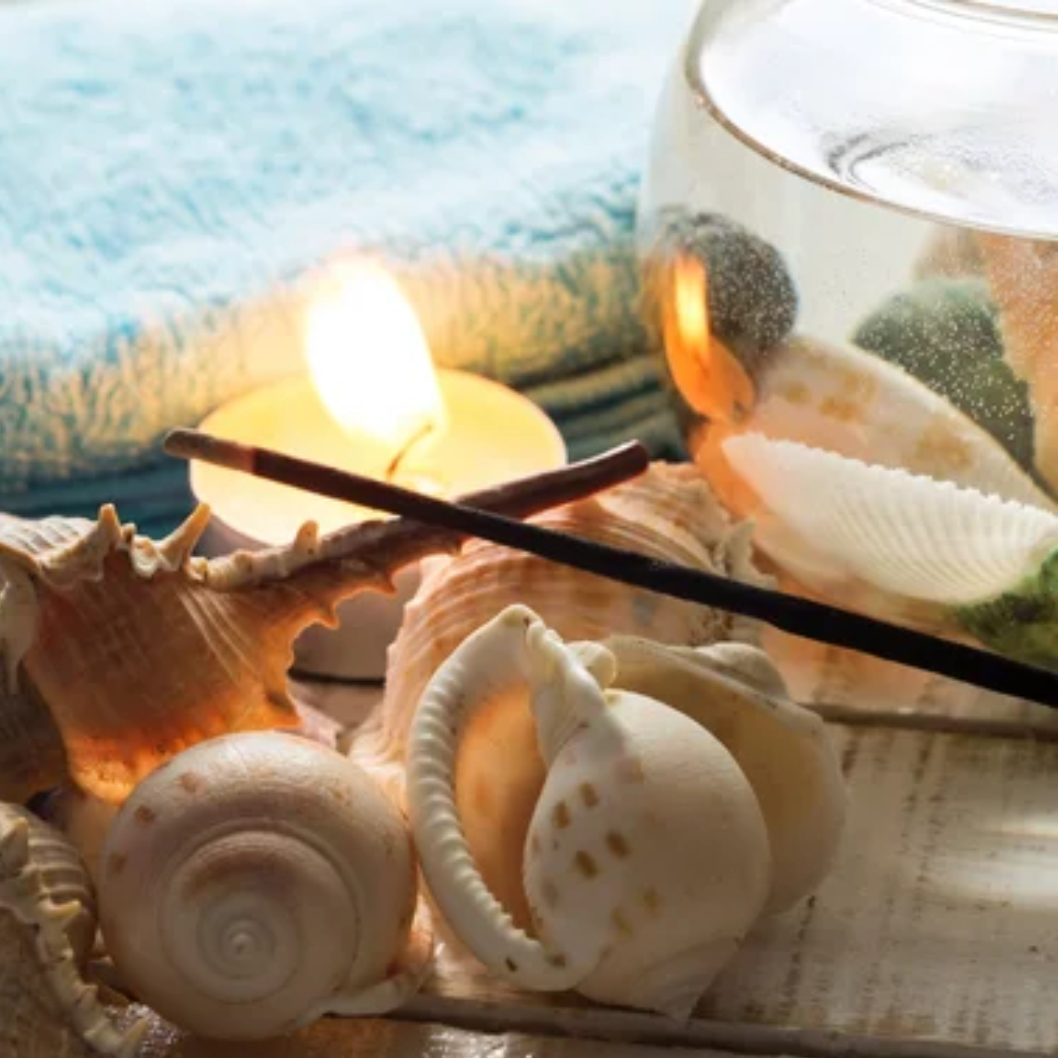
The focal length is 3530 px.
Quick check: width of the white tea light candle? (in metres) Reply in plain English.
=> Around 0.042 m, I'd say.
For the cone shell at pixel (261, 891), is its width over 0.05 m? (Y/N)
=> N.
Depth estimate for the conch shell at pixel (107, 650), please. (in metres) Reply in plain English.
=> About 0.351 m.
